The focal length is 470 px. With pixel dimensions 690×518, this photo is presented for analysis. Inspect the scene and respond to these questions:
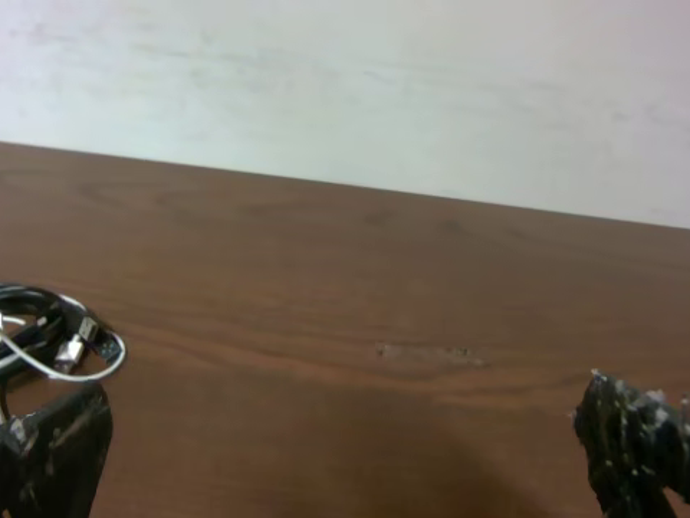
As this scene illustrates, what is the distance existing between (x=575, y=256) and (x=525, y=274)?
0.089 m

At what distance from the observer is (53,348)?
0.992 ft

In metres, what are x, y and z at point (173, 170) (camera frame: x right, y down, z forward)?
(-0.221, -0.114, 0.595)

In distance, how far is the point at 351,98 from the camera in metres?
0.560

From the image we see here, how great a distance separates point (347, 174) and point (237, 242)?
205 millimetres

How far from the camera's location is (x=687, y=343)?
407mm

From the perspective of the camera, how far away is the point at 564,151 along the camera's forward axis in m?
0.583

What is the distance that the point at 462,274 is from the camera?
0.460 metres

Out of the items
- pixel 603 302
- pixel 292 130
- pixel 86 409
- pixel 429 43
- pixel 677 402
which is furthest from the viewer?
pixel 292 130

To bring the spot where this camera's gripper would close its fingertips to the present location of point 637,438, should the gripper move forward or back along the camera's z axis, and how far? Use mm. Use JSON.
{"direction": "back", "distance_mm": 17}

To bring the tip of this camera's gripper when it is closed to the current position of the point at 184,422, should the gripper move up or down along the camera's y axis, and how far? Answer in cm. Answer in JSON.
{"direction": "down", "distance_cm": 6.5}

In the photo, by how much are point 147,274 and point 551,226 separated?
0.465 m

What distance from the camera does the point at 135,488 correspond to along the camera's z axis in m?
0.244

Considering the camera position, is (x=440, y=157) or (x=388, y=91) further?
(x=440, y=157)

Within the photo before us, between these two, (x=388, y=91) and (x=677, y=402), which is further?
(x=388, y=91)

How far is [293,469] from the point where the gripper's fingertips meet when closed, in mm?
192

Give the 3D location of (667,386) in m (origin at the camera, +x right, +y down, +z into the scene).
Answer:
(0.245, 0.097, 0.356)

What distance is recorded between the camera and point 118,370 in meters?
0.310

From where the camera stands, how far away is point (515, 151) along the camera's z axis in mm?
586

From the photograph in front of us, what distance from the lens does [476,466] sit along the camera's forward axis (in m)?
0.279

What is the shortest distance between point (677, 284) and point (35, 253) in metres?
0.633

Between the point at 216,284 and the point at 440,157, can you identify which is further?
the point at 440,157

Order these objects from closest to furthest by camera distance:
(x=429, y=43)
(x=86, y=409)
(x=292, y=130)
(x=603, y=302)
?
(x=86, y=409) → (x=603, y=302) → (x=429, y=43) → (x=292, y=130)

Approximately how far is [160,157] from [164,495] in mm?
475

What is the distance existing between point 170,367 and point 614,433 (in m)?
0.291

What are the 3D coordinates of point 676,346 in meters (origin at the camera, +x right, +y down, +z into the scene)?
(0.284, 0.074, 0.402)

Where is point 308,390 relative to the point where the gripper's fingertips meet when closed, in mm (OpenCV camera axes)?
(-23, 54, 220)
